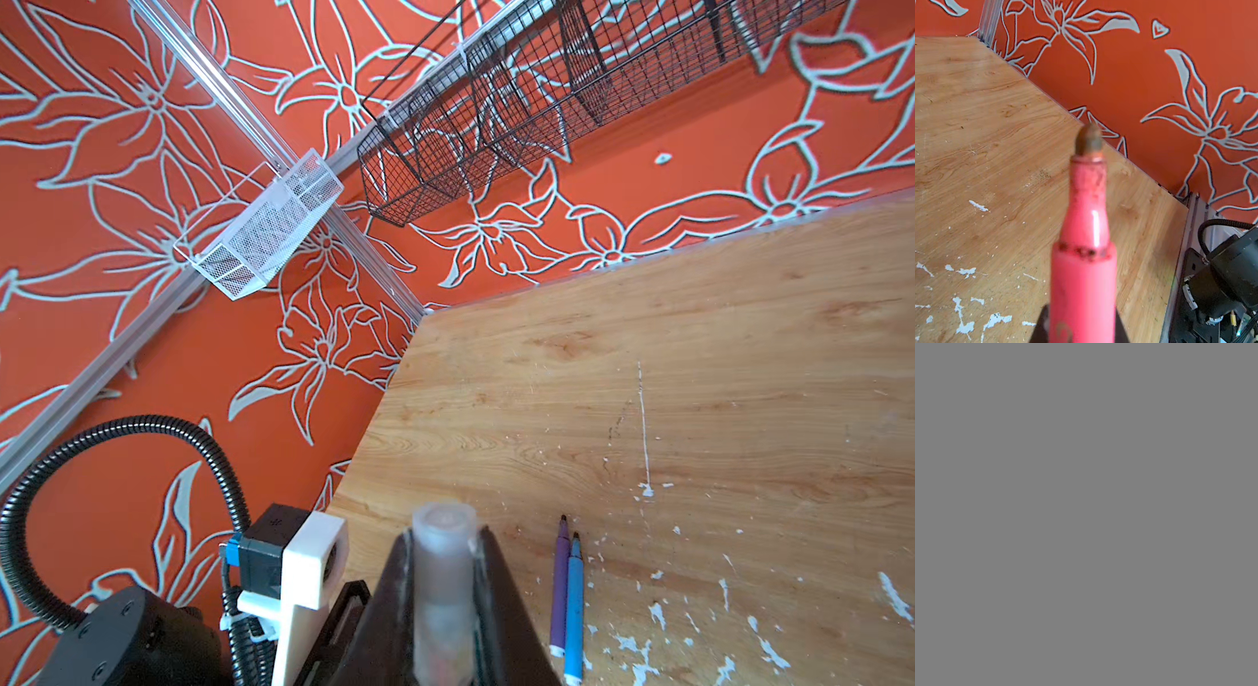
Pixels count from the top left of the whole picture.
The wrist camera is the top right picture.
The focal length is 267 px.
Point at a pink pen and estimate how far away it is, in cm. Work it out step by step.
Location: (1083, 266)
Edges: (1051, 267), (1117, 269)
Size in the image = sqrt((1117 - 1051)^2 + (269 - 267)^2) = 66 px
Physical size: about 1.4 cm
Depth = focal length * physical size / size in the image = 267 * 1.4 / 66 = 5.7 cm
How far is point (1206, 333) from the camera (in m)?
0.387
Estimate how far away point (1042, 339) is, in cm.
6.9
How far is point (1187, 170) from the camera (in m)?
0.681
